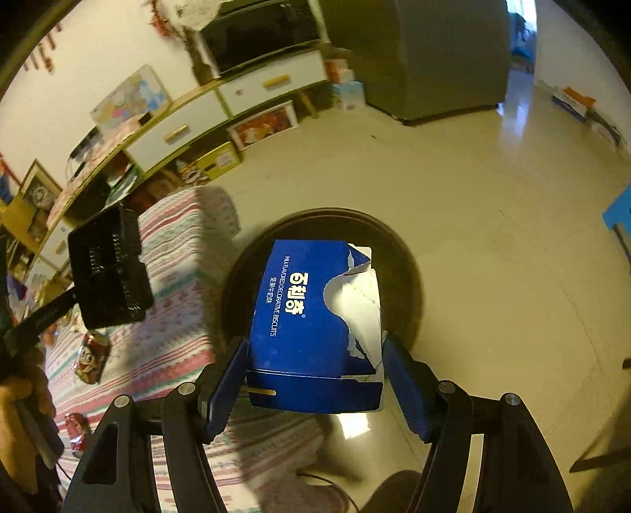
Going by depth from the camera, is the blue biscuit box at [312, 316] the nearer one relative to the dark bin at [402, 284]?
Answer:
yes
What's the depth to pixel [336, 267], in millimetres?
Answer:
141 millimetres
Estimate how far the blue biscuit box at [312, 316] lies from pixel [440, 370] in the physical scene. [millimetres]
Answer:
439 millimetres
Give me the depth of pixel [294, 364]. [millimetres]
Answer:
105 millimetres
distance from camera to pixel [398, 100], in millimetres?
Answer:
781 millimetres
